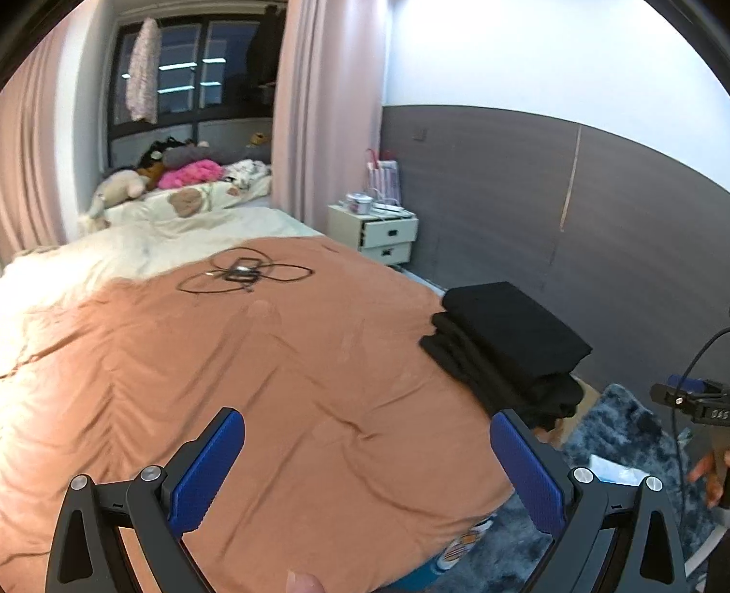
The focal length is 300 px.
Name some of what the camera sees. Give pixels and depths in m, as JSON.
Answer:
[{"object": "orange-brown cloth cover", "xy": [275, 375], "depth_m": 0.499}]

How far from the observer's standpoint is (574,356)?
43.6 cm

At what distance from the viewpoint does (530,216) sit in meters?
1.193

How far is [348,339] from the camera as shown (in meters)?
0.601

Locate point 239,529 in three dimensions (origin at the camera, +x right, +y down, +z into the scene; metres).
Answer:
(-0.157, 0.283, 0.251)

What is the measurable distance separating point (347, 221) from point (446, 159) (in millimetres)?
669

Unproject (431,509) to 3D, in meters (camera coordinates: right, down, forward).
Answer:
(0.088, 0.275, 0.300)

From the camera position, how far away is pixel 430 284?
179.9 centimetres

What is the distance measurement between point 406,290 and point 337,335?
0.277 m

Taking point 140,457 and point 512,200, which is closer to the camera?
point 140,457

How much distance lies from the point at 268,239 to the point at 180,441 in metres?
0.807

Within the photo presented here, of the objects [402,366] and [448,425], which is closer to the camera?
[448,425]

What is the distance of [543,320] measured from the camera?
1.737ft

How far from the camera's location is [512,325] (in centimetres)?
50.6

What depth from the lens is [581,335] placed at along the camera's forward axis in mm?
1087

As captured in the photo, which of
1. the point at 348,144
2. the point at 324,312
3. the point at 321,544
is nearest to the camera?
the point at 321,544

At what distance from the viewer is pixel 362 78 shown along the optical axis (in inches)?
58.79

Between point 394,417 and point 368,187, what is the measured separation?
5.306ft
